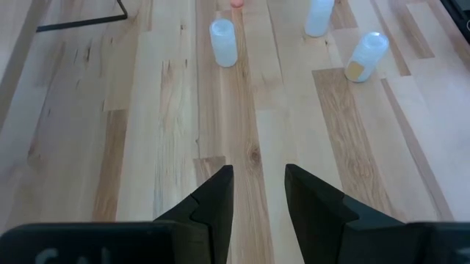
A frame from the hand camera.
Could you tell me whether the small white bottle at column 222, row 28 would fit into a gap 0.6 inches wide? no
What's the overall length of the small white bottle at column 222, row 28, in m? 0.065 meters
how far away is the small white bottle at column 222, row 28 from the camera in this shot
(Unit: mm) 304 millimeters
